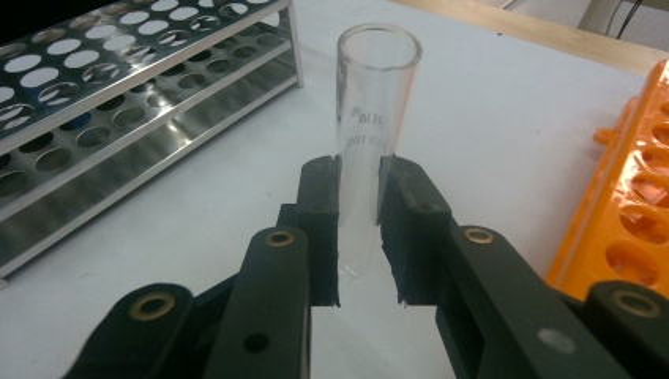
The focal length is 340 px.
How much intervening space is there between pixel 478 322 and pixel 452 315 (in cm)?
1.7

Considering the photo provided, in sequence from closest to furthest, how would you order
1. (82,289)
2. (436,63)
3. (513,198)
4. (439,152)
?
(82,289)
(513,198)
(439,152)
(436,63)

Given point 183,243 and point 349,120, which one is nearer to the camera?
point 349,120

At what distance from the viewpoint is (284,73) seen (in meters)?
0.281

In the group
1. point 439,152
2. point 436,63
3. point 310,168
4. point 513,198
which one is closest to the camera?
point 310,168

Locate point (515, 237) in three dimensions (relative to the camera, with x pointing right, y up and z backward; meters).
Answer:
(0.104, -0.028, -0.196)

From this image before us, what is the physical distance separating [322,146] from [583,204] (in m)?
0.164

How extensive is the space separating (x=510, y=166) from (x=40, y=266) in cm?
29.5

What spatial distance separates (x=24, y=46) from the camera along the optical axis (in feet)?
0.685

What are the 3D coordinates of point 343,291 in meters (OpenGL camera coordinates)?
(0.005, -0.054, -0.181)

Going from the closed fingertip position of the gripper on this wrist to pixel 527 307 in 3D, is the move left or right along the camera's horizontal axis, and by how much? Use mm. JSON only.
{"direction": "right", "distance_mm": 22}

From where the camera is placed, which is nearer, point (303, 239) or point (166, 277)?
point (303, 239)

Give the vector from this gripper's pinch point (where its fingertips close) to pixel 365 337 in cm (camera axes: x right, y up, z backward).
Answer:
(0.6, -6.5, -5.3)

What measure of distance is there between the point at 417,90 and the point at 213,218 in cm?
19.1

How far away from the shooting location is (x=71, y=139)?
198mm

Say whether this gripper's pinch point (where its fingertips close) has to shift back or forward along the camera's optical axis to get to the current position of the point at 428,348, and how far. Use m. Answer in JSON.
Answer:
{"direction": "forward", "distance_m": 0.049}

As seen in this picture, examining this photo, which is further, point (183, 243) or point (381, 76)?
point (183, 243)

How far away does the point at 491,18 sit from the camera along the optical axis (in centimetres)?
40.2

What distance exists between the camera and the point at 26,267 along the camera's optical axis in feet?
0.640

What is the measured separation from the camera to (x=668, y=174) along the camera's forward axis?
0.159 m

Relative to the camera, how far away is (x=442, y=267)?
80 mm

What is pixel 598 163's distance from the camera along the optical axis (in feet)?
0.693

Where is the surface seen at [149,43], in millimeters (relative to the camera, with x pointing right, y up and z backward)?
(-112, 88, -206)

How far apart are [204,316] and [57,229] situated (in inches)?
7.40

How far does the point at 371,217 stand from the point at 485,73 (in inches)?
10.14

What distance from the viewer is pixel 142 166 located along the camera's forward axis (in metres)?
0.223

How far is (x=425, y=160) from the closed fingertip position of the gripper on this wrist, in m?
0.138
